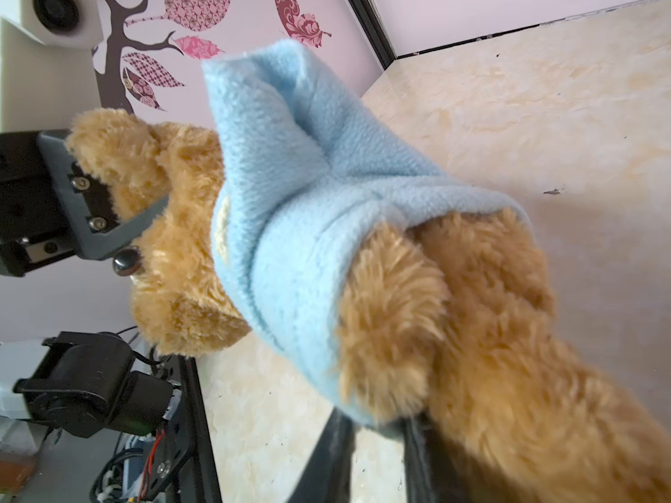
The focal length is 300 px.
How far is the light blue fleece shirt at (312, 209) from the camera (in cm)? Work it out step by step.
Real span ≈ 7.6 cm
Endpoints: (238, 310), (378, 121)
Span in the image = √((378 − 238)² + (310 − 121)²) = 235 px
Distance from the camera = focal length × real span ÷ span in the image = 300 × 7.6 ÷ 235 = 9.7 cm
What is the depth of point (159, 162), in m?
0.136
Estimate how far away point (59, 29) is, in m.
0.152
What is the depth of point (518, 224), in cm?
10.0
